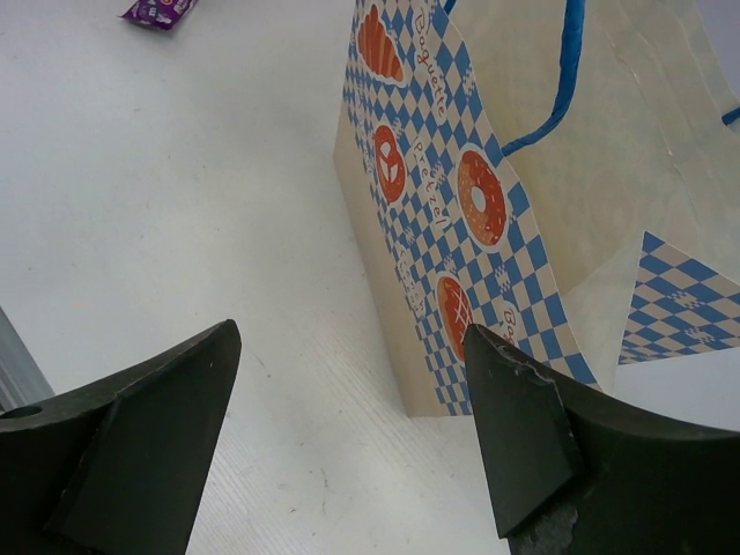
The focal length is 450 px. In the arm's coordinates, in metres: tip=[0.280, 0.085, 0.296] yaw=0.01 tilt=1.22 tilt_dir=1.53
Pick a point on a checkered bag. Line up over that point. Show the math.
Checkered bag: at (468, 251)
Where the gripper would land: (324, 400)
Error right in the image ≈ 0.067 m
Error up in the image ≈ 0.061 m
Image right, in the arm's axes = (cos(yaw), sin(yaw)) = (cos(0.01), sin(0.01)) = (1.000, 0.010)
Image up, in the arm's axes = (-sin(yaw), cos(yaw)) = (-0.010, 1.000)
Move = error right * image right + error up * image up = 0.067 * (1.000, 0.010) + 0.061 * (-0.010, 1.000) = (0.066, 0.062) m
Goal = tip + move = (0.280, 0.085) + (0.066, 0.062) = (0.346, 0.147) m
Distance to move = sqrt(0.066^2 + 0.062^2) = 0.091 m
Lined up before the move (within 0.02 m)? 0.091 >= 0.02, so no
